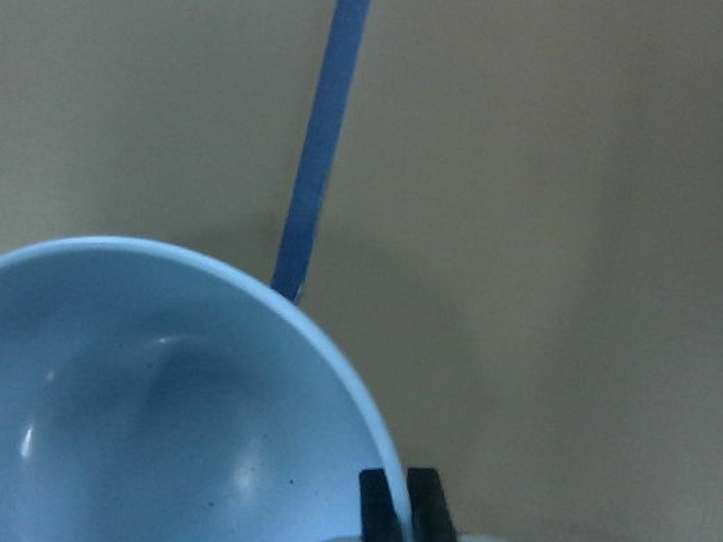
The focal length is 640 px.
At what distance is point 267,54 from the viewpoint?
197 millimetres

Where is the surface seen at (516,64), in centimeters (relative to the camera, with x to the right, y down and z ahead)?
(4.8, -6.4, 20.1)

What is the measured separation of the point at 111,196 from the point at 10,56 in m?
0.05

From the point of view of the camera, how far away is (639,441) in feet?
0.69

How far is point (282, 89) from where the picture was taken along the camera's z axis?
0.20 m

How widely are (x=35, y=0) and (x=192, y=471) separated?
0.494 ft

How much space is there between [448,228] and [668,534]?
4.99 inches

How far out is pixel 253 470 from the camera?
19.4 cm

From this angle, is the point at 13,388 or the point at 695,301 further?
the point at 695,301

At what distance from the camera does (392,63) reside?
199 millimetres

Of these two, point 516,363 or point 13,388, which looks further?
point 516,363

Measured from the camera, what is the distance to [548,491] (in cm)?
21.1

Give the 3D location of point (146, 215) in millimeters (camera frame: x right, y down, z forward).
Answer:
(-67, -17, 198)

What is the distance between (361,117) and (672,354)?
0.415 ft

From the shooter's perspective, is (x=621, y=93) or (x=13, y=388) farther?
(x=621, y=93)

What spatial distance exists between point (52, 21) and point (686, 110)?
0.650 ft

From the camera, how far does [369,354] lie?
0.20 meters

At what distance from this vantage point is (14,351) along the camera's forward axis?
0.563 feet

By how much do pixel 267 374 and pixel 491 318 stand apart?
0.07 metres

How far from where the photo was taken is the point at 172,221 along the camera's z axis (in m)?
0.20

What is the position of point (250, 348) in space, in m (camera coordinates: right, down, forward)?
(-0.032, 0.022, 0.185)
